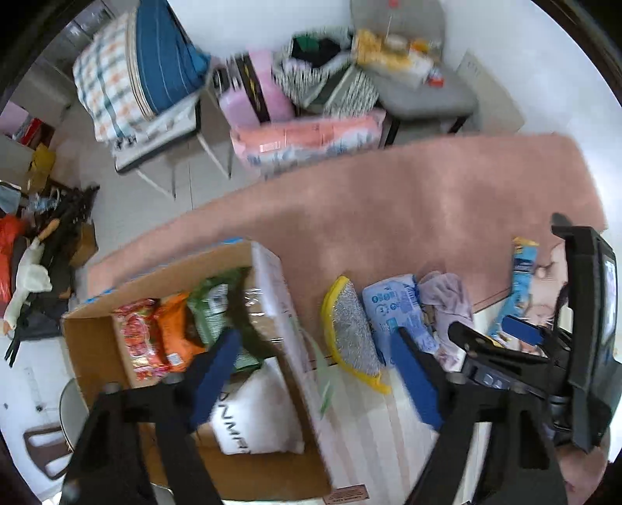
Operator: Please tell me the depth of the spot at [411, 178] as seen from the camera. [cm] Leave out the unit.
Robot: 25.3
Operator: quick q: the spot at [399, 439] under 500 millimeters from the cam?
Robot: Yes
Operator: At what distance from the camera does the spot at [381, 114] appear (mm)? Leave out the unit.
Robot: 637
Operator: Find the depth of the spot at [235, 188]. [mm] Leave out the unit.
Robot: 1049
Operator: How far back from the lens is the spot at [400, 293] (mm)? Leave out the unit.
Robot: 229
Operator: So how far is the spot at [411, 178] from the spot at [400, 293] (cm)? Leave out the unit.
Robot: 13.6
